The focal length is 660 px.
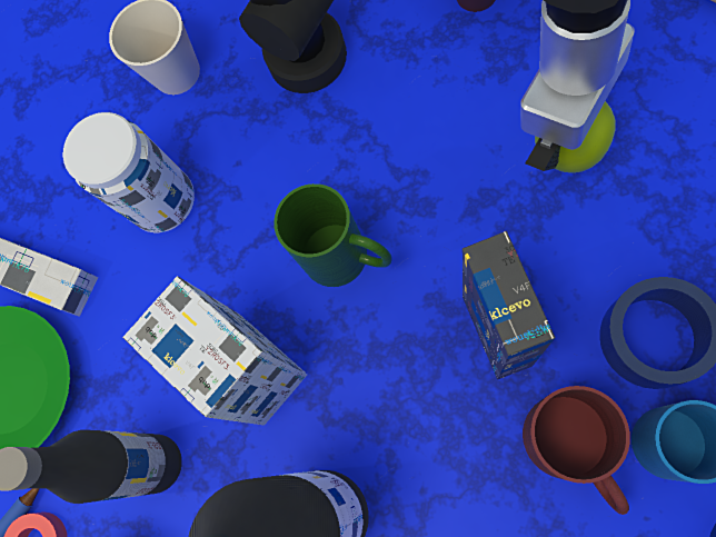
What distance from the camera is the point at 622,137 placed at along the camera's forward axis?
70.0 cm

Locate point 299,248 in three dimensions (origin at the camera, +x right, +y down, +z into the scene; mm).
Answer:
(-61, -21, 696)

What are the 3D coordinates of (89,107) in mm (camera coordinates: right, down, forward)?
(-324, -194, 812)

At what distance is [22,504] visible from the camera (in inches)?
26.63

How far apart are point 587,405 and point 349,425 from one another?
23.2 cm

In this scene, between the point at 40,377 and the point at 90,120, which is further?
the point at 40,377

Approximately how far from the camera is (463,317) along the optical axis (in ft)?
2.214

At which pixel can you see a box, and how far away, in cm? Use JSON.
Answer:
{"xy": [12, 266], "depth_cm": 72.9}

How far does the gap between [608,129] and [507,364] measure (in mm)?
233

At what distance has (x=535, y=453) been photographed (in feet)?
1.829

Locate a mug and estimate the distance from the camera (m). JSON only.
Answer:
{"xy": [690, 439], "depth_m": 0.608}

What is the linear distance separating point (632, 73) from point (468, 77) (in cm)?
17.3

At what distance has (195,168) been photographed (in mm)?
768

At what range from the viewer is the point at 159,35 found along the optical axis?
784 mm

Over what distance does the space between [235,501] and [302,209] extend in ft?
1.055

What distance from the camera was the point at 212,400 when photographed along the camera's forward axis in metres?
0.523

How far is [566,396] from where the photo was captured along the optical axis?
626 mm
